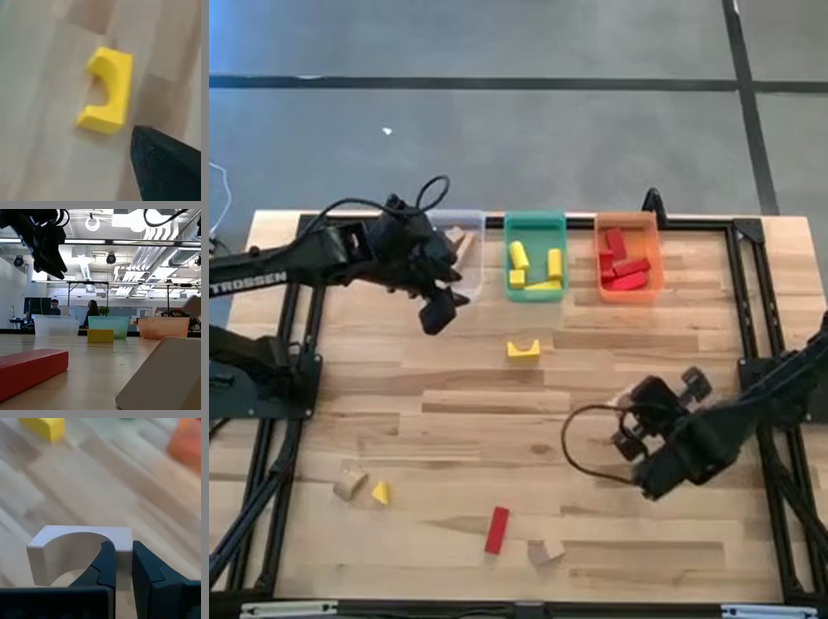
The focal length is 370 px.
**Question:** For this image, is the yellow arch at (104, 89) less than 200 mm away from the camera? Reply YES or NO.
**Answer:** NO.

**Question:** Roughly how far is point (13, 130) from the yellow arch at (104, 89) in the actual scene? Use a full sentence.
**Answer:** distance from point (13, 130) to the yellow arch at (104, 89) is roughly 84 mm

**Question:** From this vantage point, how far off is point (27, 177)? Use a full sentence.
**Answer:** From the lens, point (27, 177) is about 268 mm away.

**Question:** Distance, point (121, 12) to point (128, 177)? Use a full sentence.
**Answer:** Going straight from point (121, 12) to point (128, 177) covers 150 mm.

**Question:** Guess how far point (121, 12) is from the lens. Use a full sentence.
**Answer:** Looking through the camera, point (121, 12) is about 346 mm away.

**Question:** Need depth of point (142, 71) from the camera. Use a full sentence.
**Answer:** Measured from the camera, point (142, 71) is 331 mm away.

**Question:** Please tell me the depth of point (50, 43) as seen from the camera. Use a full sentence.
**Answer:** The range from the camera to point (50, 43) is 310 mm.

